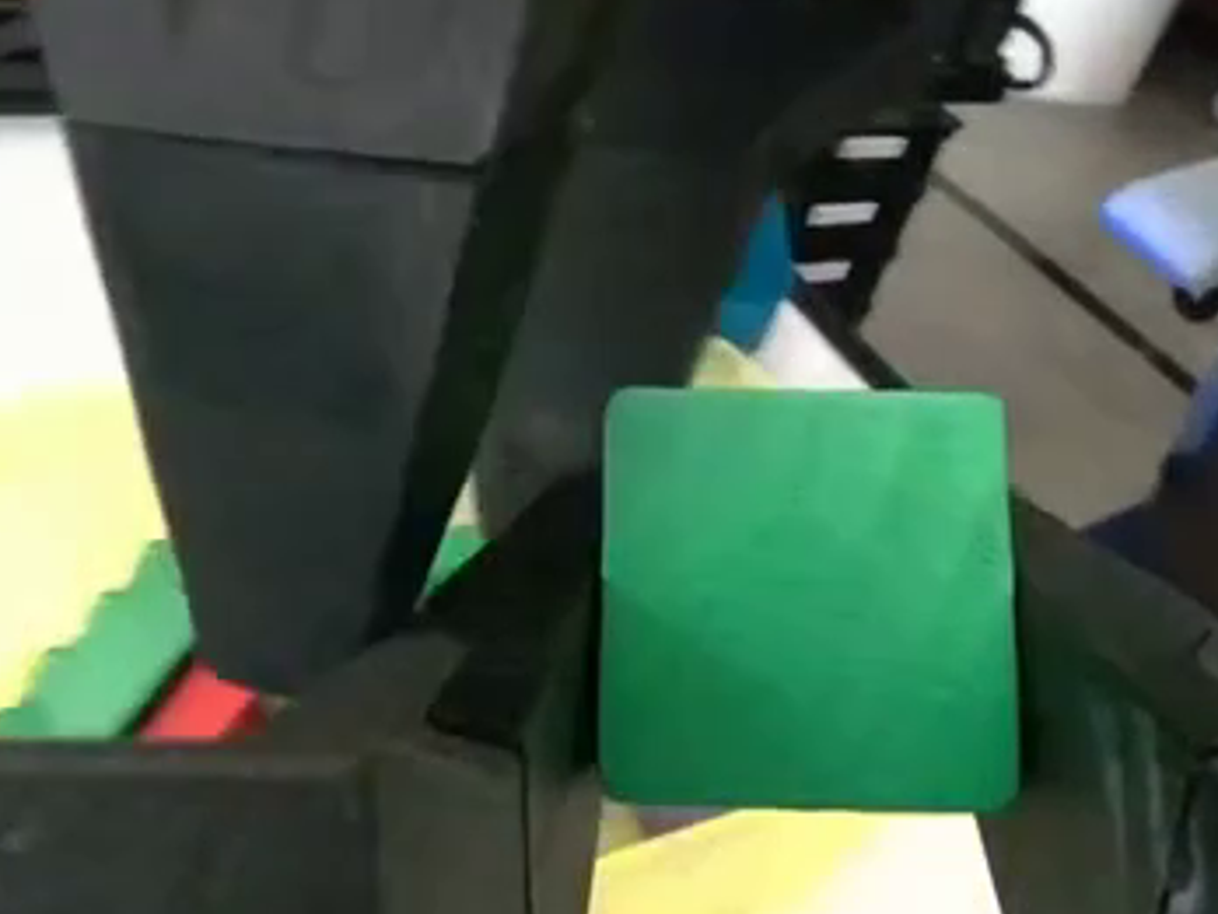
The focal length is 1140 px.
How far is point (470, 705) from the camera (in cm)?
6.4
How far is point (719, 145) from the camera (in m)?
0.127
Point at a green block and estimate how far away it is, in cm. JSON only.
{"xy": [803, 663], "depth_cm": 8.2}
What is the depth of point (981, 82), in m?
0.658
